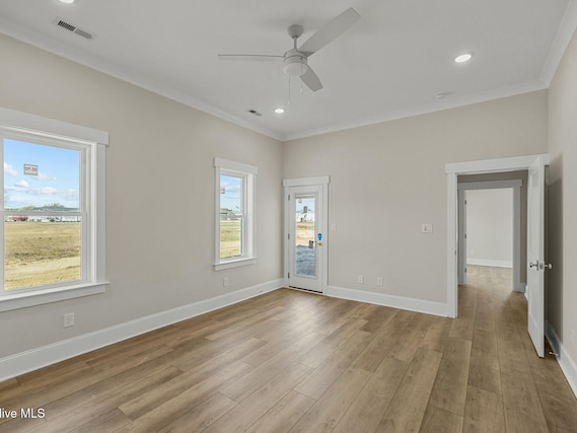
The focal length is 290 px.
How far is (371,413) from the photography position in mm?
2087

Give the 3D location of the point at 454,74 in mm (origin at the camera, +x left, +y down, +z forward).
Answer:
(-1903, -1633, 3409)

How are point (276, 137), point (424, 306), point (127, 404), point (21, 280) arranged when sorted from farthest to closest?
1. point (276, 137)
2. point (424, 306)
3. point (21, 280)
4. point (127, 404)

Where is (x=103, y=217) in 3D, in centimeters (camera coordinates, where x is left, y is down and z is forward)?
(199, 1, 302)

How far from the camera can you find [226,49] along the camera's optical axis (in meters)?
2.84

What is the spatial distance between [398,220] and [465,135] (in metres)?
1.47

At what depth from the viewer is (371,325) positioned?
12.5ft

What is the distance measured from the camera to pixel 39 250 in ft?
8.78

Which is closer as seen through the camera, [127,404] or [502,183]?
[127,404]

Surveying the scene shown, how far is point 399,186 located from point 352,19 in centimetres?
299

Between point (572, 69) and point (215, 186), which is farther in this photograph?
point (215, 186)

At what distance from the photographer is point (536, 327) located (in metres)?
3.08

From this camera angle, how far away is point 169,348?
9.92 feet

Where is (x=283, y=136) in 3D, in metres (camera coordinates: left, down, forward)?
(0.12, -1.60, 5.76)

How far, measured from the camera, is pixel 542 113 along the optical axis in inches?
142

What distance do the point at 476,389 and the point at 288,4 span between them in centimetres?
343

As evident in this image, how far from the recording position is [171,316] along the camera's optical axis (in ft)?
12.1

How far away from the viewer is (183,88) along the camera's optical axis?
3.68 m

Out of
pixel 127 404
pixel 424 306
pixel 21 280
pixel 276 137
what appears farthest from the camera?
pixel 276 137

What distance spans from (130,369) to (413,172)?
4330 mm

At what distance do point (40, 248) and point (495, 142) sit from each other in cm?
538

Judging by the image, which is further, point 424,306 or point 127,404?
point 424,306

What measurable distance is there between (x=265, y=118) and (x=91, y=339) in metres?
3.84
